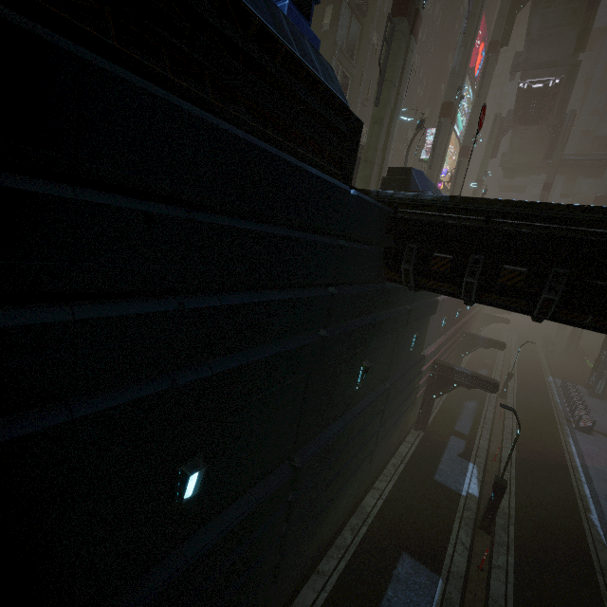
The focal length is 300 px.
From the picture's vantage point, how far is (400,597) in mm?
10070

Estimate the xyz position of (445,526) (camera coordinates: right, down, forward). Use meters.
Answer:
(6.10, 9.61, 13.05)

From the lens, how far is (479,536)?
12.9 meters

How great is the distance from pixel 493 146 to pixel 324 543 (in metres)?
47.5

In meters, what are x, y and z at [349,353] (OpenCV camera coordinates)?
(1.13, 1.22, 7.45)

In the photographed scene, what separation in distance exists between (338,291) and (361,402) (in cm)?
549

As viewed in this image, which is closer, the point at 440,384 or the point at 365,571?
the point at 365,571

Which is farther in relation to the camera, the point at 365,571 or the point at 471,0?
the point at 471,0

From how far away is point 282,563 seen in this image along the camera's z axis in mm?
7617

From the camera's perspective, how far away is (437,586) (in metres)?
10.6

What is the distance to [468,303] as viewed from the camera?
23.1ft

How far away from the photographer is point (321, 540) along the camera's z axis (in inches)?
419

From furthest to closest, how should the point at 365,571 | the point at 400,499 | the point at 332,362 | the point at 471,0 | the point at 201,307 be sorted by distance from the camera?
1. the point at 471,0
2. the point at 400,499
3. the point at 365,571
4. the point at 332,362
5. the point at 201,307

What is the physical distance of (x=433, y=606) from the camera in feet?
32.7

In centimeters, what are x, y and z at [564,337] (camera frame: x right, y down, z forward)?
(5585, 720, 6488)

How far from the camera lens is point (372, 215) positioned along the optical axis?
252 inches

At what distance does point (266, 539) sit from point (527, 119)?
47.3 m

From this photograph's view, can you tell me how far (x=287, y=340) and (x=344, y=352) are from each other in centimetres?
231

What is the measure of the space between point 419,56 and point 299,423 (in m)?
38.9

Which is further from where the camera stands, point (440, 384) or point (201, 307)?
point (440, 384)

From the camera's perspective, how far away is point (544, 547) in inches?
509

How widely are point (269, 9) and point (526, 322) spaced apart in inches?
3569

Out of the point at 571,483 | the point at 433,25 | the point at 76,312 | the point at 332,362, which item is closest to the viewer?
the point at 76,312
